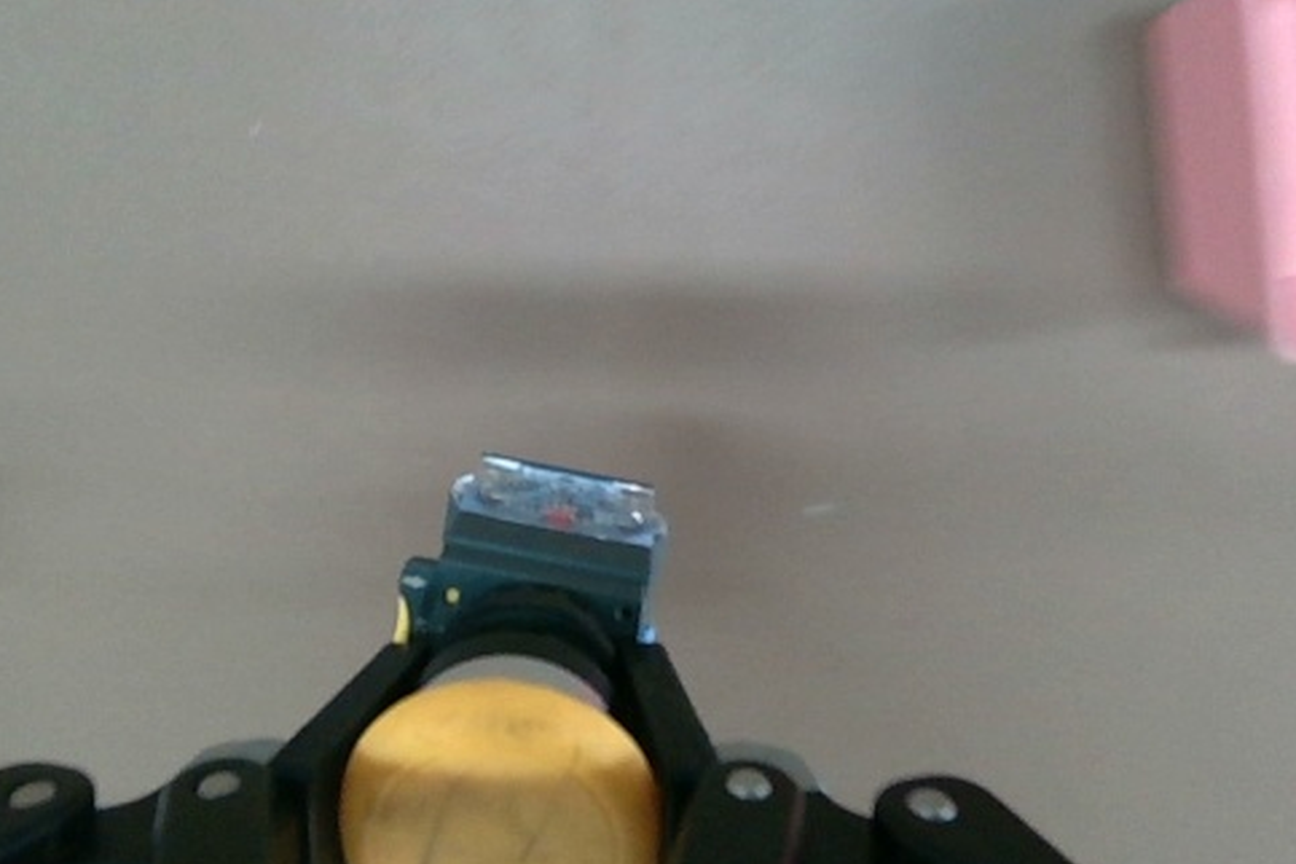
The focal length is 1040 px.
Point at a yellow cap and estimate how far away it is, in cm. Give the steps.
Pixel: (497, 800)
Opposite edges: (342, 821), (658, 821)
Apparent span = 658 - 342 = 316 px
Real span: about 3.7 cm
Distance from the camera = focal length * real span / apparent span = 1040 * 3.7 / 316 = 12.2 cm
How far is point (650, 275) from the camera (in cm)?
34.5
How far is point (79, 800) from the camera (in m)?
0.11
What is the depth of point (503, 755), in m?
0.12
